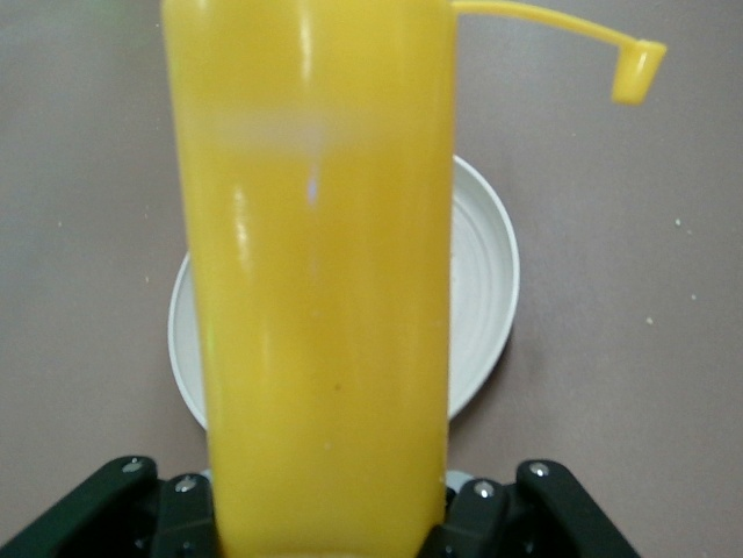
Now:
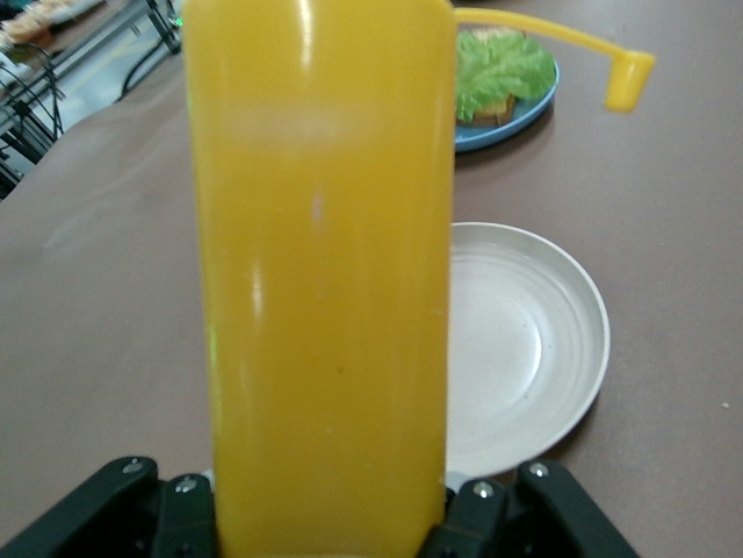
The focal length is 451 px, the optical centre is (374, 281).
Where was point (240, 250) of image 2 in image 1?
moved
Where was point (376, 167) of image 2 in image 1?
moved
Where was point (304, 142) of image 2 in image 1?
moved
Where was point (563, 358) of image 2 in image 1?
[470, 291]
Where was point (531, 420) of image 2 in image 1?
hidden
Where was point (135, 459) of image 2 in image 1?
on the gripper
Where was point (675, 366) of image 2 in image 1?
[594, 282]
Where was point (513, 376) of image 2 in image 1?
hidden
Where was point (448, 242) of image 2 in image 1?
moved
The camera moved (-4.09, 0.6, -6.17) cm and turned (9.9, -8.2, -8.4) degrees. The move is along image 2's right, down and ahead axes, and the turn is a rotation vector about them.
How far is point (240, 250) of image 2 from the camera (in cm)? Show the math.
Same point in image 1: it moved, so can't triangulate
Depth ≈ 7.4 cm
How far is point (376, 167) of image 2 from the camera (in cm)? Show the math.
Same point in image 1: it moved, so can't triangulate
Depth ≈ 7.3 cm
